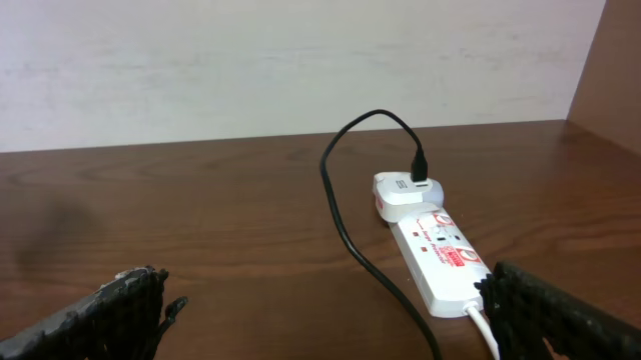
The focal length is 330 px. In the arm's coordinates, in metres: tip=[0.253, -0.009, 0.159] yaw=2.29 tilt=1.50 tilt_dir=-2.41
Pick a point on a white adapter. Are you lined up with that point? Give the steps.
White adapter: pixel (406, 193)
Going straight down, the gripper lands: below the picture
Gap right in the picture ≈ 0.087 m
Gap up in the picture ≈ 0.233 m
Picture right, in the arm's axes = (cos(yaw), sin(yaw)) = (cos(2.29), sin(2.29)) = (-0.659, 0.752)
Picture up, in the arm's axes = (-sin(yaw), cos(yaw)) = (-0.752, -0.659)
Move = gap right · picture right + gap up · picture up = 0.087 · (-0.659, 0.752) + 0.233 · (-0.752, -0.659) = (-0.233, -0.088) m
New position = tip + move = (0.253, -0.009) + (-0.233, -0.088) = (0.020, -0.097) m
Distance to move = √((-0.233)² + (-0.088)²) = 0.249 m
Lined up (within 0.02 m)? 0.249 ≥ 0.02, so no
